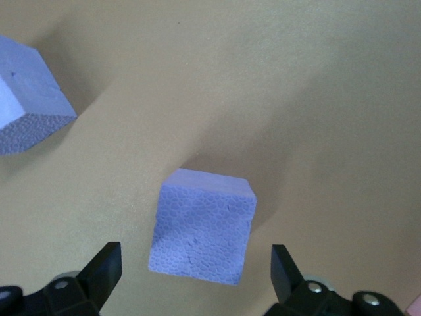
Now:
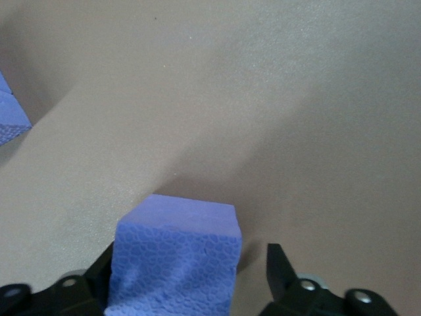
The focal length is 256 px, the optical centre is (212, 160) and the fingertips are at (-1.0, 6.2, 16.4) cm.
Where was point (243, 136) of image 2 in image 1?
[253, 121]
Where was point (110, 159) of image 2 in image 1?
[143, 143]
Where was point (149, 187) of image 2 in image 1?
[176, 165]
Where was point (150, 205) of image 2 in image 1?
[180, 175]
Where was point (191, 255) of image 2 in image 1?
[217, 210]
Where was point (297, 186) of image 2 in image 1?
[299, 162]
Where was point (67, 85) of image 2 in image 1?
[105, 81]
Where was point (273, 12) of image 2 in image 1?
[278, 15]
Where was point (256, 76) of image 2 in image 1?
[264, 70]
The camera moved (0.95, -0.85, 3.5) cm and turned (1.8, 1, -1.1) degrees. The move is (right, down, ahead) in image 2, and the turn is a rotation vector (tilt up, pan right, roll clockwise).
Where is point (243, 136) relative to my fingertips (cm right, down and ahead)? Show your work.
In image 1: (253, 121)
Lens distortion: small
Corrected for the turn = (253, 121) rotated by (-1.8, -1, 1.1) degrees = (249, 130)
Disparity in x = 249 − 243 = 6 px, too small to triangulate
Depth by eye ≈ 17.1 cm
Right of the camera = (x − centre x) × depth / focal length = (243 − 212) × 17.1 / 256 = 2.1 cm
Down from the camera = (y − centre y) × depth / focal length = (136 − 160) × 17.1 / 256 = -1.6 cm
Offset = (right, down, depth) − fingertips = (2.1, -1.6, 17.1) − (-1.0, 6.2, 16.4) = (3.1, -7.8, 0.7) cm
Would the fingertips close on that exact spot? no
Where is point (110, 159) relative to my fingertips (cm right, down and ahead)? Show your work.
In image 1: (143, 143)
Lens distortion: small
Corrected for the turn = (143, 143) rotated by (-1.8, -1, 1.1) degrees = (139, 150)
Disparity in x = 139 − 110 = 29 px
Pixels from centre = 139 − 212 = -73 px
Depth = (focal length × move right − pixels from centre × move ahead) / disparity = (256 × 0.95 − (-73) × 3.5) / 29 = (243.2 − (-255.5)) / 29 = 498.7 / 29 = 17.2 cm
Right of the camera = (x − centre x) × depth / focal length = (110 − 212) × 17.2 / 256 = -6.9 cm
Down from the camera = (y − centre y) × depth / focal length = (159 − 160) × 17.2 / 256 = -0.1 cm
Offset = (right, down, depth) − fingertips = (-6.9, -0.1, 17.2) − (-1.0, 6.2, 16.4) = (-5.9, -6.3, 0.8) cm
Would the fingertips close on that exact spot? no
